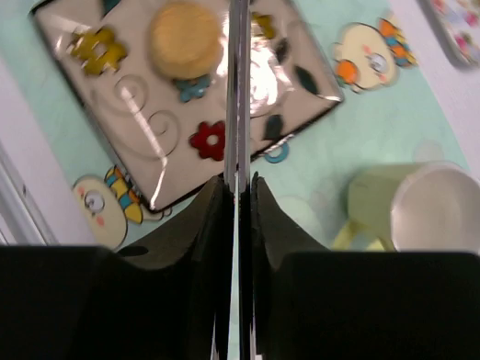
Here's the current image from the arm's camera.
Prompt: Pushed sideways the short way to the frame's border, which border does the pale yellow-green mug hit, left or right?
Response: right

Prompt: Gust hitting the pale yellow-green mug on its centre-facing side: would it move left or right in the photo?
Response: right

